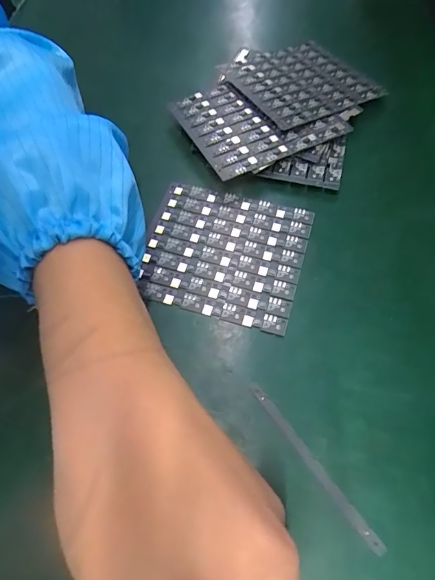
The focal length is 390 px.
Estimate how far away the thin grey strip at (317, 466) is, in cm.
19.4
